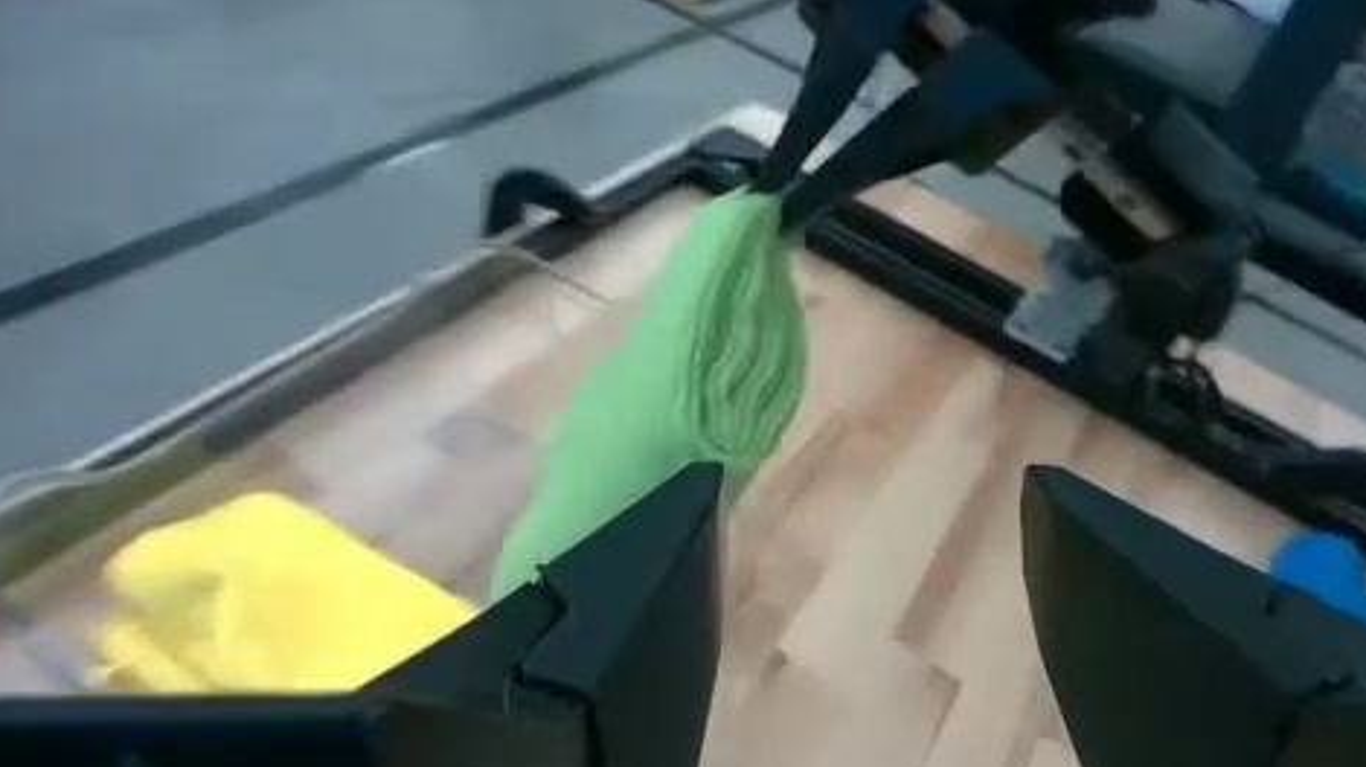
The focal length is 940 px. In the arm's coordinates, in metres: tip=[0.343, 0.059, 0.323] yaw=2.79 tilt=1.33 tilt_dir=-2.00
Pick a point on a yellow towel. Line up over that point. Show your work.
Yellow towel: pixel (268, 608)
Spot straight below the gripper: below the image
Error right in the image ≈ -0.136 m
Error up in the image ≈ 0.156 m
Image right, in the arm's axes = (cos(yaw), sin(yaw)) = (cos(2.79), sin(2.79)) = (-0.939, 0.344)
Image up, in the arm's axes = (-sin(yaw), cos(yaw)) = (-0.344, -0.939)
Move = error right · image right + error up · image up = -0.136 · (-0.939, 0.344) + 0.156 · (-0.344, -0.939) = (0.074, -0.193) m
Goal = tip + move = (0.343, 0.059) + (0.074, -0.193) = (0.417, -0.134) m
Distance to move = √(0.074² + (-0.193)²) = 0.207 m
Lined up already (within 0.02 m)? 0.207 ≥ 0.02, so no
